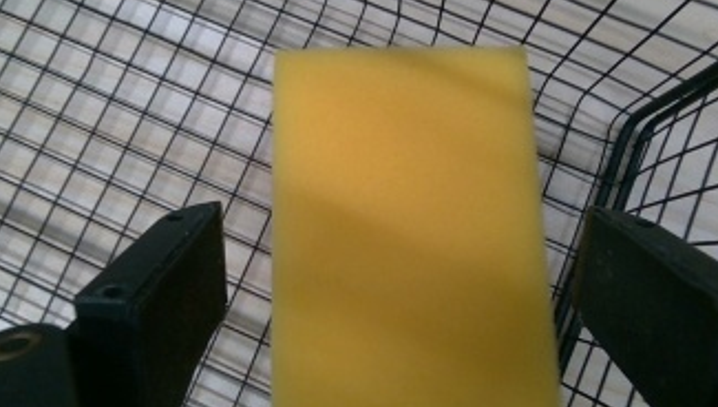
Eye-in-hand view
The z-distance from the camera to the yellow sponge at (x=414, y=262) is 12.7 cm.
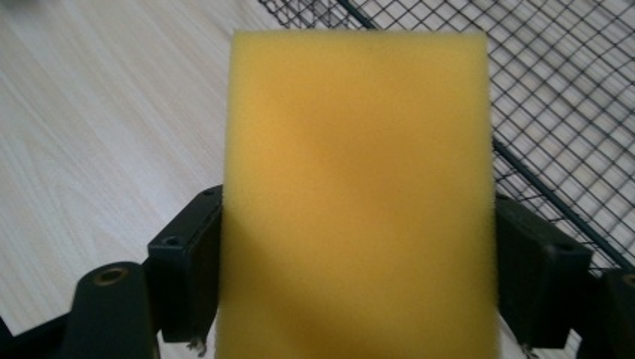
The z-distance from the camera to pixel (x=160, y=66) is 23.2 cm.
